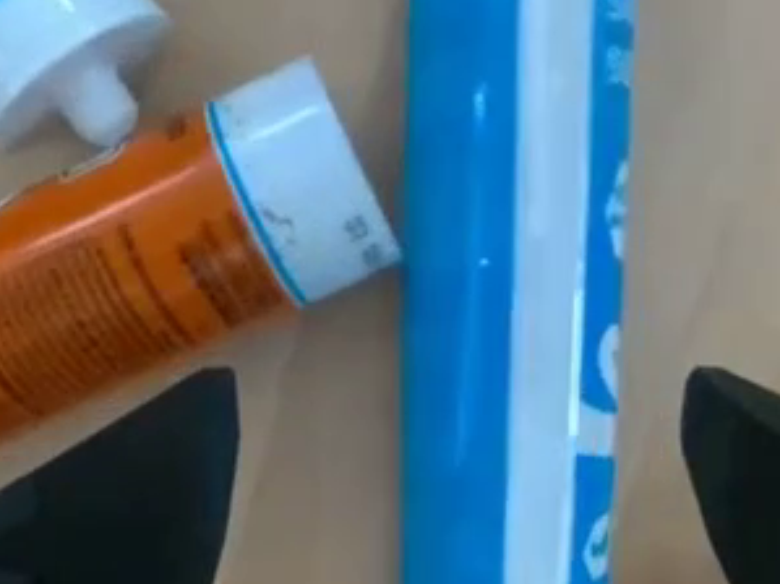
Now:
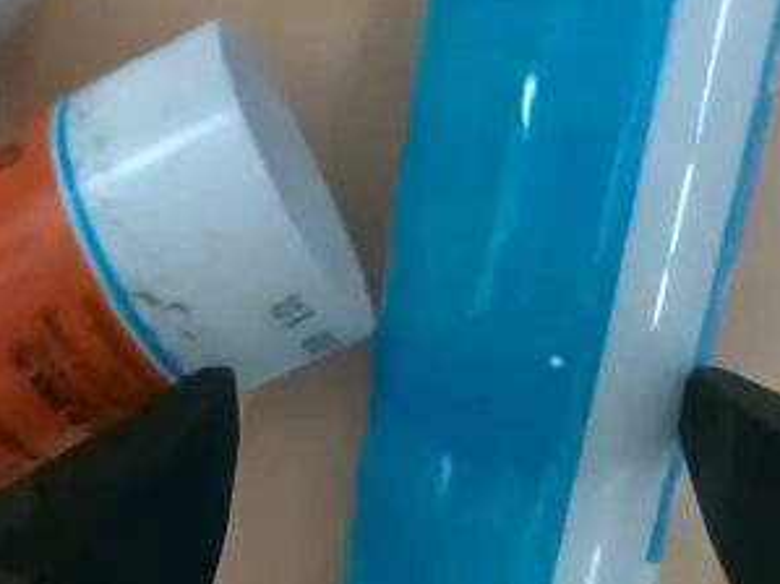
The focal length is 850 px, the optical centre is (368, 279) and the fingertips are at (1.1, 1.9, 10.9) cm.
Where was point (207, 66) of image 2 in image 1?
[302, 76]
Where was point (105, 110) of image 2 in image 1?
[241, 105]
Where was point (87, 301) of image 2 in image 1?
[230, 216]
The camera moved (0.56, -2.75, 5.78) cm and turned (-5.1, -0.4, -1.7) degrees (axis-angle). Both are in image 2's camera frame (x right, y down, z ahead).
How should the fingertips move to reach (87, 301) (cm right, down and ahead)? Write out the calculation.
Same point in image 1: (230, 216)
Lens distortion: small
Without the rotation = (230, 216) rotated by (5.1, 0.4, 1.7) degrees = (238, 135)
Shift in y = 135 - 301 = -166 px
Pixels from centre = 135 - 279 = -144 px
Depth = (focal length * move down - pixels from centre * move ahead) / shift = (850 * (-2.75) - (-144) * 5.78) / (-166) = (-2337.5 - (-832.32)) / (-166) = -1505.18 / (-166) = 9.1 cm
Right of the camera = (x - centre x) * depth / focal length = (87 - 368) * 9.1 / 850 = -3.0 cm
Down from the camera = (y - centre y) * depth / focal length = (301 - 279) * 9.1 / 850 = 0.2 cm
From the fingertips = (right, down, depth) - fingertips = (-3.0, 0.2, 9.1) - (1.1, 1.9, 10.9) = (-4.1, -1.7, -1.8) cm
If I closed now, would that point be between the fingertips? no
